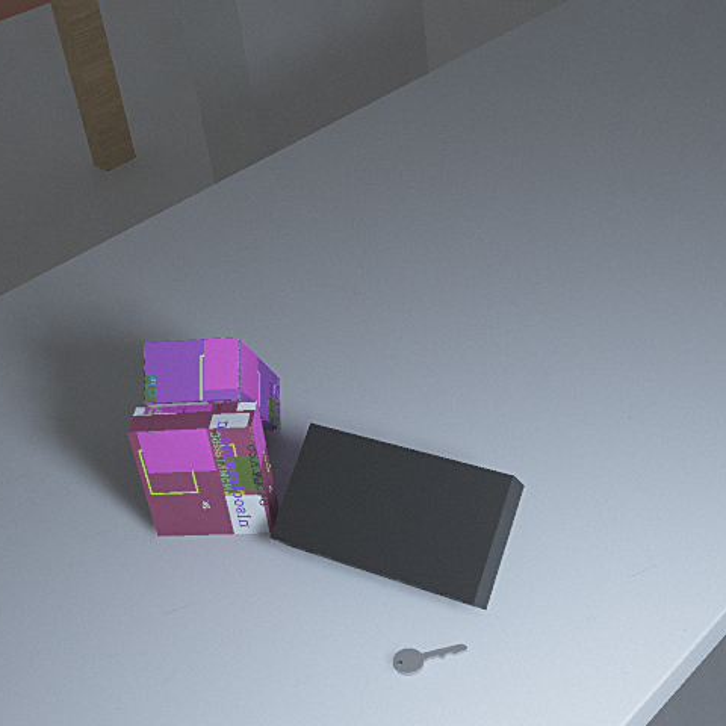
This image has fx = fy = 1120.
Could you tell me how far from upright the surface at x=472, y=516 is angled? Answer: 54 degrees
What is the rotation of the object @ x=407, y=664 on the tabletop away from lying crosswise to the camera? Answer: 4 degrees
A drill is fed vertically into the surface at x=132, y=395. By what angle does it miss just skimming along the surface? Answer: 90 degrees
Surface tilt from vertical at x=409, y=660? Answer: 89 degrees
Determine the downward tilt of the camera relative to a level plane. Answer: 35 degrees
